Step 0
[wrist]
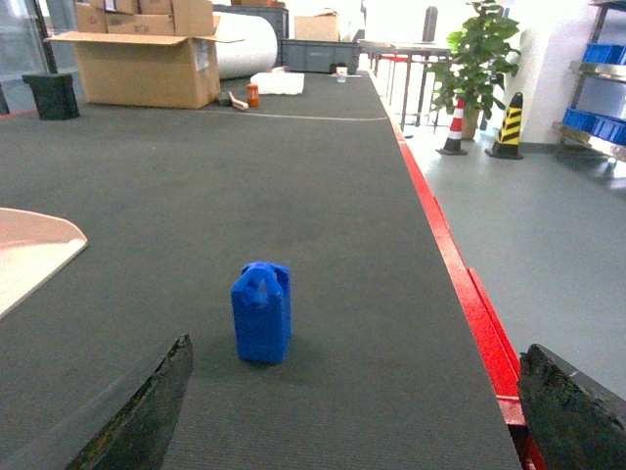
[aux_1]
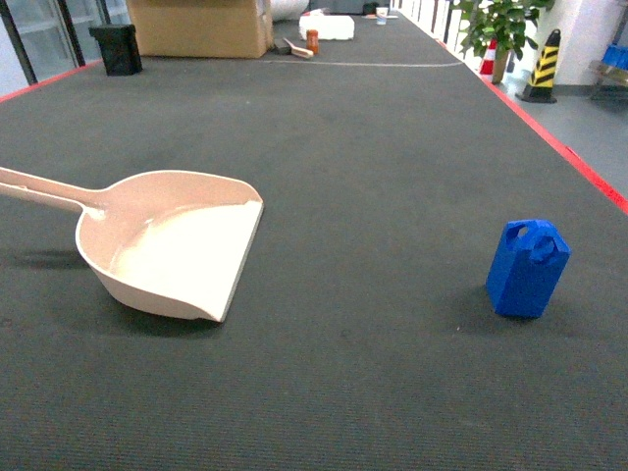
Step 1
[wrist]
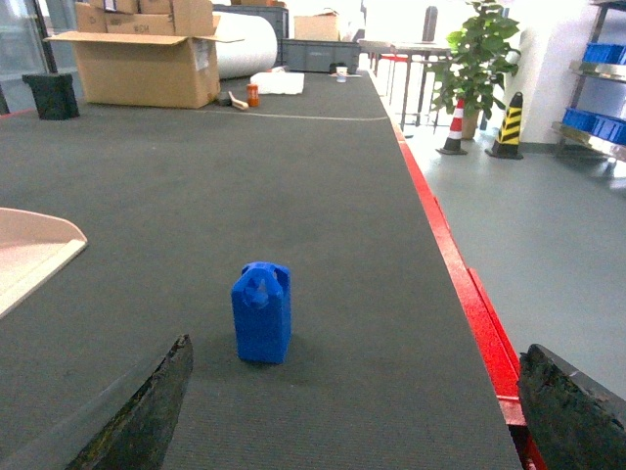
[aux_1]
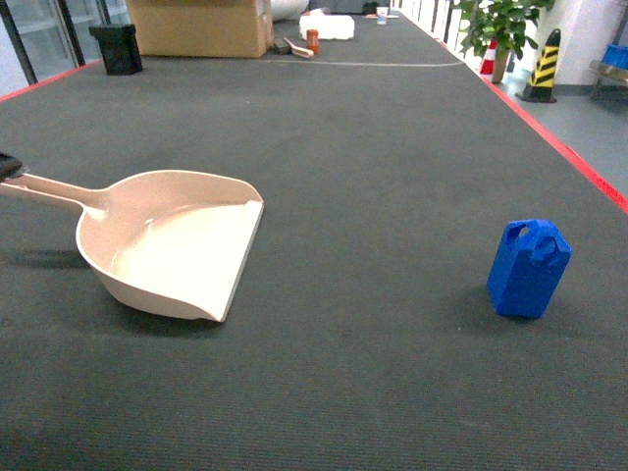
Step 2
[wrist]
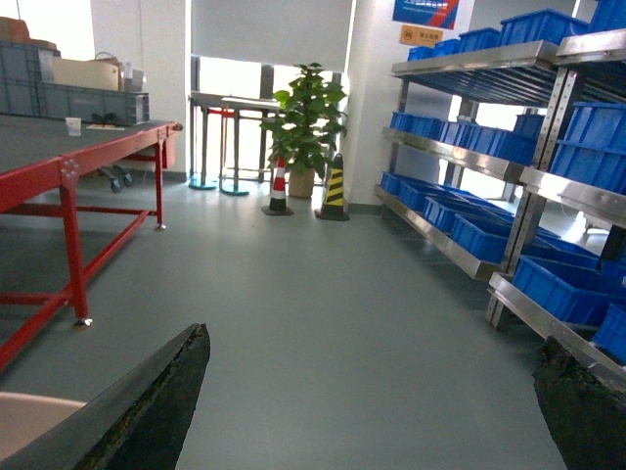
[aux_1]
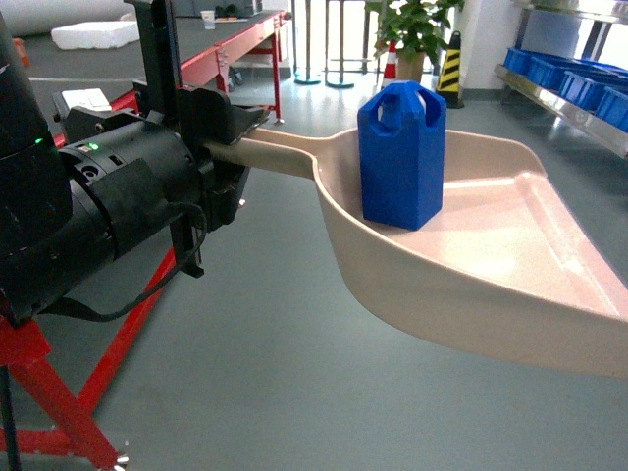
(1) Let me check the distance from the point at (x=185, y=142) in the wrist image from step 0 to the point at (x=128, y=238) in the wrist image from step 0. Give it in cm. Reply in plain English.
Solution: ~55.6 cm
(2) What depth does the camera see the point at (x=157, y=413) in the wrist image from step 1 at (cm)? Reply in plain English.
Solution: I'd estimate 6.8 cm.
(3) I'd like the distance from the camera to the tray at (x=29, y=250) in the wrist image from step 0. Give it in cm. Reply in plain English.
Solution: I'd say 53.4 cm.
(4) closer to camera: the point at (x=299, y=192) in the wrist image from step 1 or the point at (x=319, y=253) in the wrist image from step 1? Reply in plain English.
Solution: The point at (x=319, y=253) in the wrist image from step 1.
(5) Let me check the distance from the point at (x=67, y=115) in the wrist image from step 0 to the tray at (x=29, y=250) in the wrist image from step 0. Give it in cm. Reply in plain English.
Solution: That's roughly 97.4 cm.
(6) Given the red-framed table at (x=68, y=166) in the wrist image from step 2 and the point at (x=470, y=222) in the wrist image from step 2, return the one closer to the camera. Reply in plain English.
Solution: The red-framed table at (x=68, y=166) in the wrist image from step 2 sits closer.
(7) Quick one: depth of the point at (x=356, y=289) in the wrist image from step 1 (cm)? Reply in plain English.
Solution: I'd say 48.3 cm.
